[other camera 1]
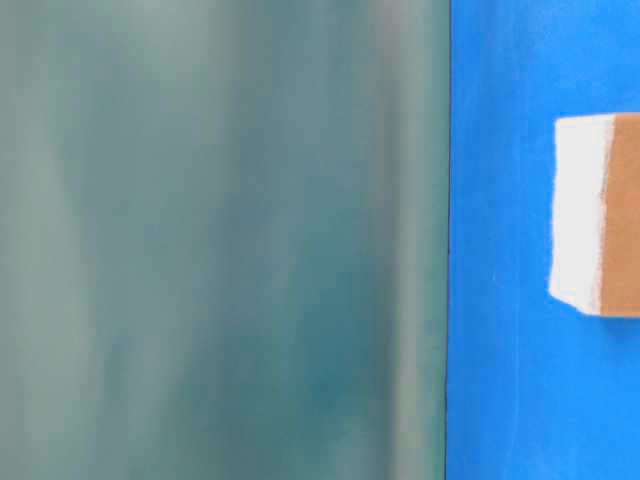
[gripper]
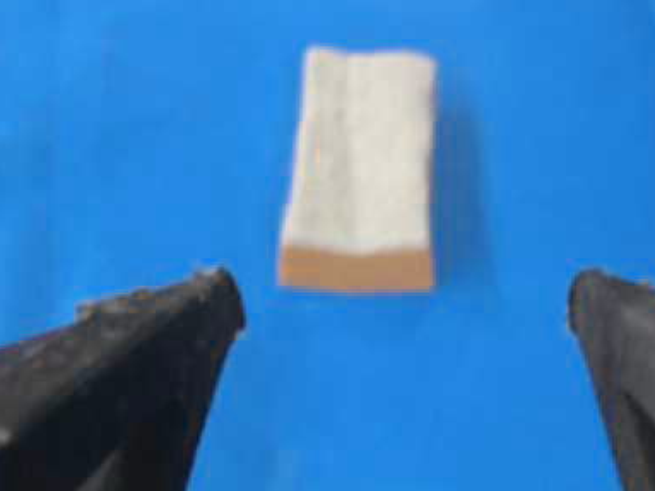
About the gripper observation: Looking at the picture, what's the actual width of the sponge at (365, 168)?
I'd estimate 2.1 in.
